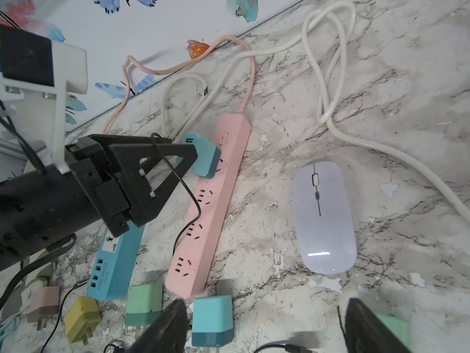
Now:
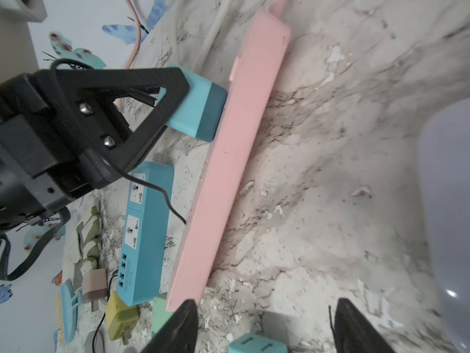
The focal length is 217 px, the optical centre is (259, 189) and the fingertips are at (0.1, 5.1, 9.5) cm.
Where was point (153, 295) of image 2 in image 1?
[124, 292]
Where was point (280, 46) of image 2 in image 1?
[248, 131]
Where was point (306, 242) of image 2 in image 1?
[245, 233]
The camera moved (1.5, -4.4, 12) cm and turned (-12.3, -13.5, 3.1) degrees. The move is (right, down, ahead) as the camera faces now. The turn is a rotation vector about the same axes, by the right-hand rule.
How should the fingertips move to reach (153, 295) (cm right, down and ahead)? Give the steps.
In image 1: (124, 292)
Lens distortion: small
Without the rotation = (124, 292) rotated by (12.3, 13.5, -3.1) degrees = (197, 237)
Parallax in y = 237 - 295 = -58 px
Pixels from centre = 237 - 189 = 48 px
Depth = (focal length × move down - pixels from centre × move ahead) / parallax = (217 × (-4.4) - 48 × 12) / (-58) = (-954.8 - 576) / (-58) = -1530.8 / (-58) = 26.4 cm
Right of the camera ≈ -13.0 cm
Down from the camera ≈ 12.0 cm
From the fingertips = (right, down, depth) - fingertips = (-13.0, 12.0, 26.4) - (0.1, 5.1, 9.5) = (-13.1, 6.9, 16.9) cm
Is that point where the fingertips would close? no
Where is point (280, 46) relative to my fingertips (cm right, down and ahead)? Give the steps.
In image 1: (248, 131)
Lens distortion: small, but non-square pixels can throw off triangulation
Depth by eye ≈ 15.3 cm
Right of the camera ≈ 1.5 cm
Down from the camera ≈ -9.4 cm
From the fingertips = (right, down, depth) - fingertips = (1.5, -9.4, 15.3) - (0.1, 5.1, 9.5) = (1.4, -14.5, 5.8) cm
Is that point where the fingertips would close? no
